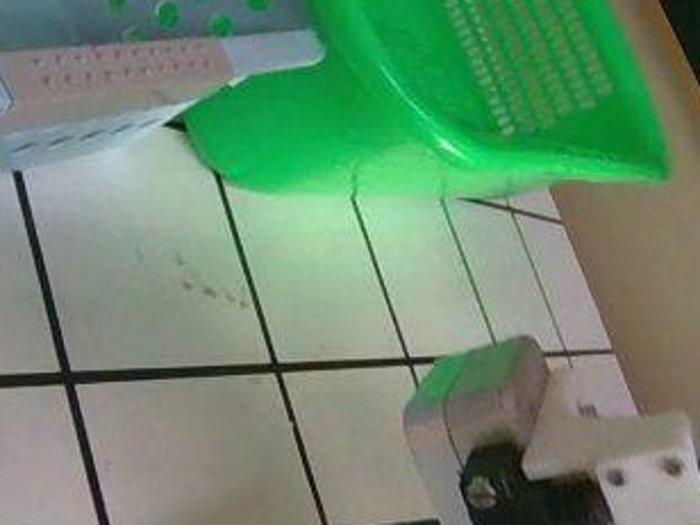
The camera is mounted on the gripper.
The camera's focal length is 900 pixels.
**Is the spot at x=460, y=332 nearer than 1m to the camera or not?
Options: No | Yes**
Yes

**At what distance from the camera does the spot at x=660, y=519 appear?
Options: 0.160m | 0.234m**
0.160m

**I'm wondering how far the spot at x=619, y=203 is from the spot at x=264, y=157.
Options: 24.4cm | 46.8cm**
46.8cm

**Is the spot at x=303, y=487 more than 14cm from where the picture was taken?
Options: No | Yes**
Yes

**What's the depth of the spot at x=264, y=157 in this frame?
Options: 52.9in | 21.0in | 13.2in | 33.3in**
13.2in

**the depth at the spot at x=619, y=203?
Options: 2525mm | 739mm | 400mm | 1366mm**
739mm

